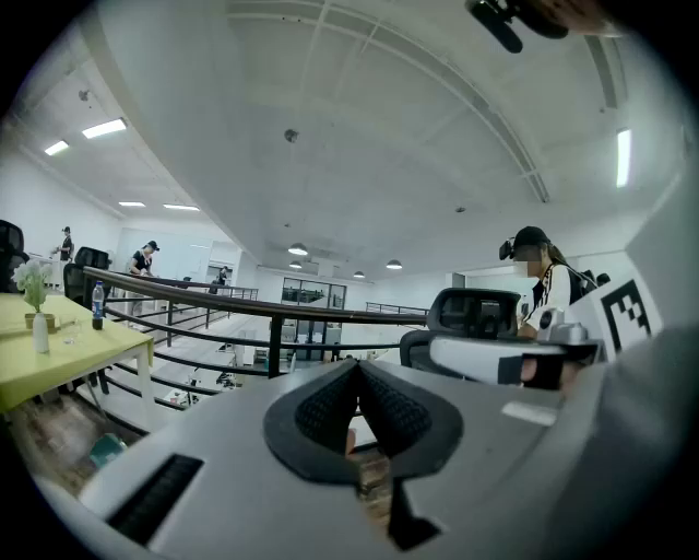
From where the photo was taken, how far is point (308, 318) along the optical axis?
36.63 inches

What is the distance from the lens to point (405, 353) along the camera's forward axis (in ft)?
1.866

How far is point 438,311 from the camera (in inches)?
23.46

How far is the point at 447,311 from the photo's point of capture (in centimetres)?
58.0

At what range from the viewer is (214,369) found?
725 mm

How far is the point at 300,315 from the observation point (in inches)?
35.78

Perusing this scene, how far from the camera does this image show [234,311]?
783mm

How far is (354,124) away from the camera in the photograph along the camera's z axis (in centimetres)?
189.7
